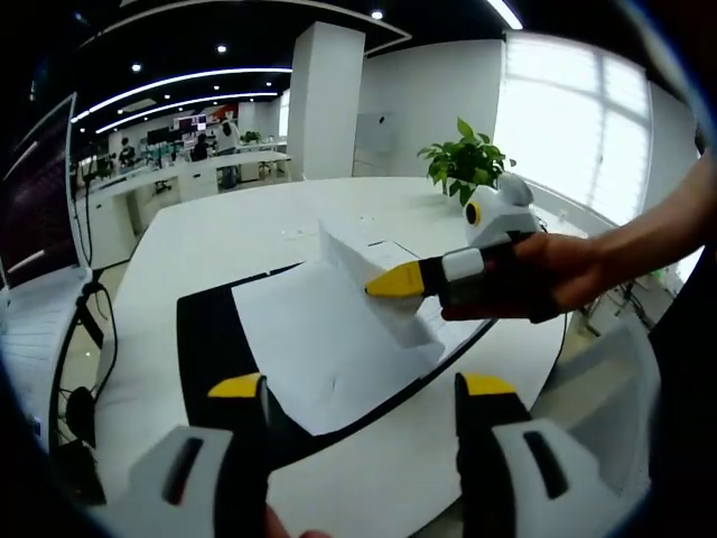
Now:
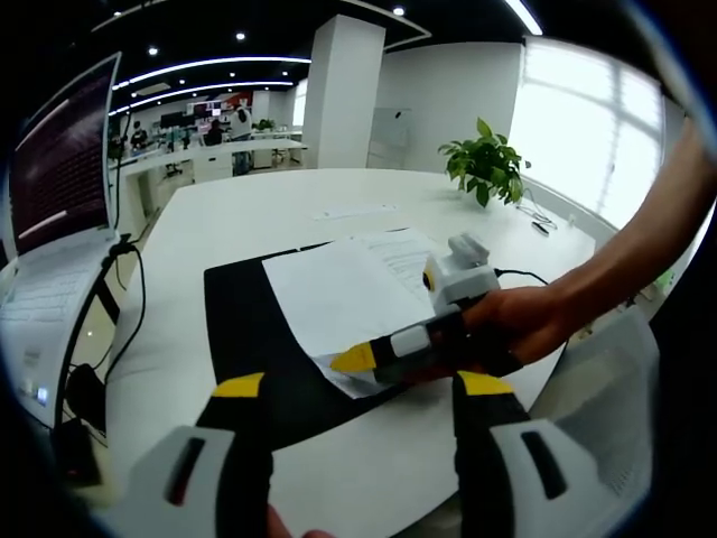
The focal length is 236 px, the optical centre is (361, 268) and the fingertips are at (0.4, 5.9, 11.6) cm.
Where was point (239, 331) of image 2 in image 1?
[207, 362]
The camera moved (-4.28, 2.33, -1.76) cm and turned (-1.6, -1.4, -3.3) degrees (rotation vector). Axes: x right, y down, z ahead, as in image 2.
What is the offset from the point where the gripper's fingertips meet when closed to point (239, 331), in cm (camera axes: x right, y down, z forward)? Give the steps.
In image 1: (207, 362)
Lens distortion: too large to triangulate
Depth by eye ~ 26.6 cm
Right of the camera ~ -15.7 cm
Down from the camera ~ 8.0 cm
Offset = (right, down, depth) - fingertips = (-15.7, 8.0, 26.6) - (0.4, 5.9, 11.6) = (-16.1, 2.1, 15.0) cm
Between the fingers? no
